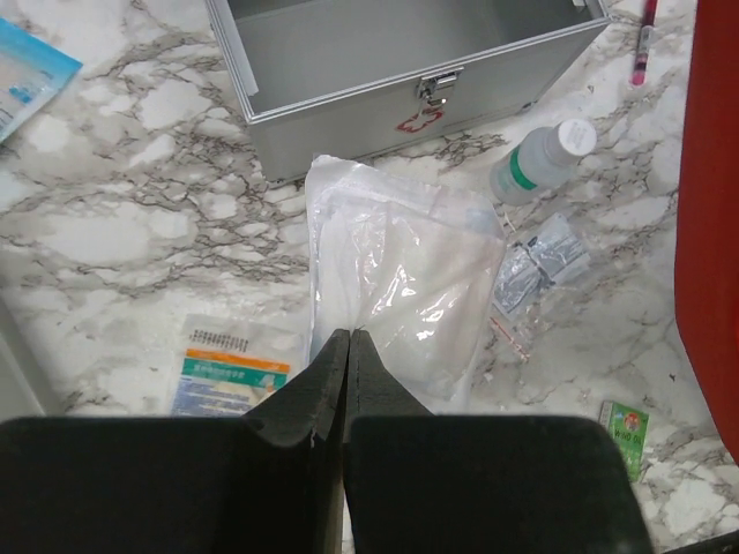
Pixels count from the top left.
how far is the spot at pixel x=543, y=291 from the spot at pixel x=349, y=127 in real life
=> 22 centimeters
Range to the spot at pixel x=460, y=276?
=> 17 centimeters
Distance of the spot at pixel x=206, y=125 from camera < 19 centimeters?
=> no
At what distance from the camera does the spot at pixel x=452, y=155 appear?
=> 40 centimeters
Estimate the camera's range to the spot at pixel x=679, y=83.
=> 44 centimeters
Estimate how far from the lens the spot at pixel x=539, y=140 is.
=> 33 centimeters
